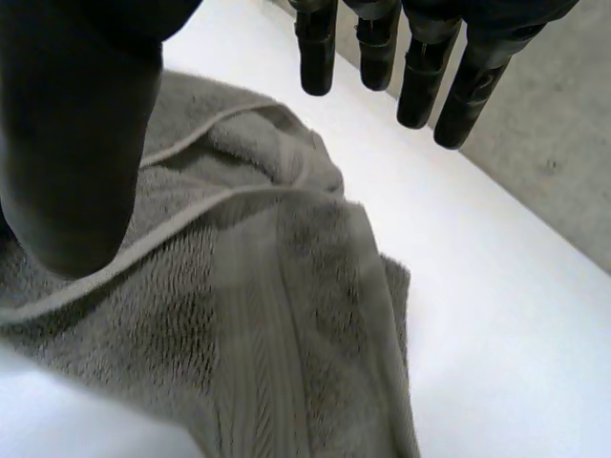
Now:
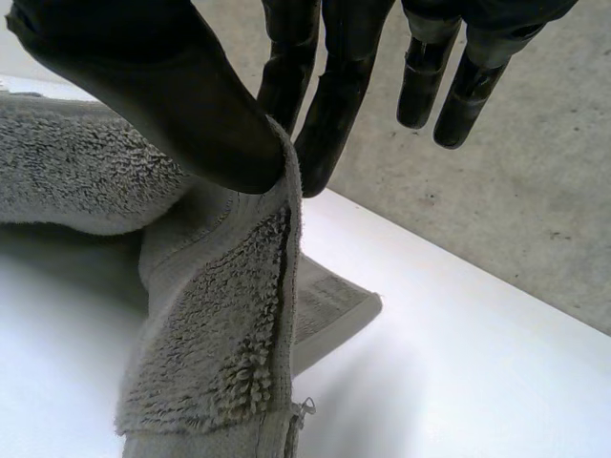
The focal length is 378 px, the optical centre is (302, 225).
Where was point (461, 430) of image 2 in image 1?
[517, 413]
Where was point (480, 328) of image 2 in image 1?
[567, 320]
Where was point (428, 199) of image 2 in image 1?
[548, 168]
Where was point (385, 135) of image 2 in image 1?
[519, 85]
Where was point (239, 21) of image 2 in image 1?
out of view
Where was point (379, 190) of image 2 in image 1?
[494, 146]
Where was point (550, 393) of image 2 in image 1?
out of view
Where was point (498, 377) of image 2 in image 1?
[573, 374]
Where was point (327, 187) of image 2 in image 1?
hidden
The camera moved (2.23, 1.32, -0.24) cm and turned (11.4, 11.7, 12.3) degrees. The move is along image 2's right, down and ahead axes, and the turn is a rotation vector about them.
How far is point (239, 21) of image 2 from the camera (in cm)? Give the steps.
Same point in image 1: out of view, so can't triangulate
Depth by eye ≈ 82.4 cm
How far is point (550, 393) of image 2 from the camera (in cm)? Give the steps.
Same point in image 1: out of view, so can't triangulate
Depth by eye ≈ 44.7 cm
